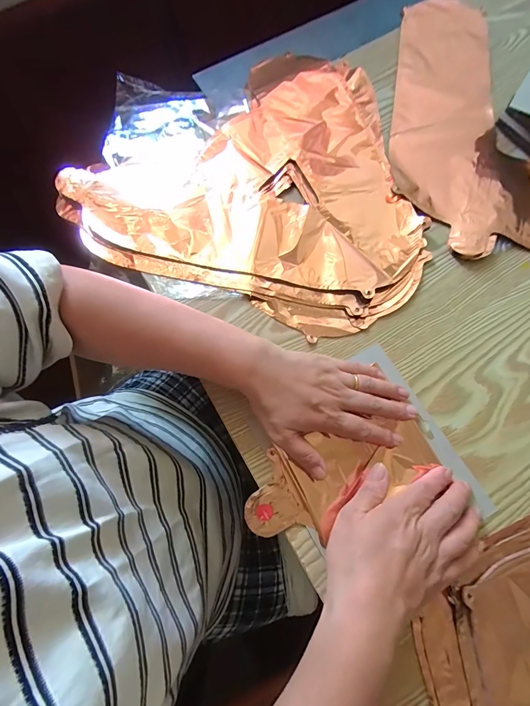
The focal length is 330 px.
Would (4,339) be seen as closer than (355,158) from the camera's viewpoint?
Yes

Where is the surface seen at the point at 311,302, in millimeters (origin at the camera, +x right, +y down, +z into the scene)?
(52, -57, 371)

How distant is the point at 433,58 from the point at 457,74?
0.044 m

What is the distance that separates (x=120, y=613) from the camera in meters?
0.211

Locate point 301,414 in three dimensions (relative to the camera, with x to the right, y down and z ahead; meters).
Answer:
(0.033, 0.056, 0.295)

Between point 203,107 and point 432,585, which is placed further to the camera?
point 203,107

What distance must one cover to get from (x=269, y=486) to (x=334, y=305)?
0.203m

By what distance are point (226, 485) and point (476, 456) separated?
298mm

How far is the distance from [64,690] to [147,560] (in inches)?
4.23

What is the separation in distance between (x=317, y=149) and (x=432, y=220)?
6.75 inches

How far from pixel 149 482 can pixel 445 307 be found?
363mm

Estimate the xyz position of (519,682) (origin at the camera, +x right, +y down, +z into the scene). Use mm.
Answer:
(210, 273, 272)

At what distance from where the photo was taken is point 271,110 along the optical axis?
0.435 meters

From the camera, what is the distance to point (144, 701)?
0.700 feet

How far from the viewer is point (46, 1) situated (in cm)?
57.7

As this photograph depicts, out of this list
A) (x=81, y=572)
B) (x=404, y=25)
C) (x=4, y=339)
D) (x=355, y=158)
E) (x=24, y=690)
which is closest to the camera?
(x=24, y=690)

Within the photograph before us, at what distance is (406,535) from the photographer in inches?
10.09

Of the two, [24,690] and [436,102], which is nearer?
[24,690]

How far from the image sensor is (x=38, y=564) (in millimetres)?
182

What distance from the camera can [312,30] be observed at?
520mm

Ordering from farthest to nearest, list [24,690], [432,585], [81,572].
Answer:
[432,585]
[81,572]
[24,690]

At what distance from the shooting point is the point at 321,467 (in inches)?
11.89

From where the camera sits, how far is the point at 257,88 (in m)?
0.467
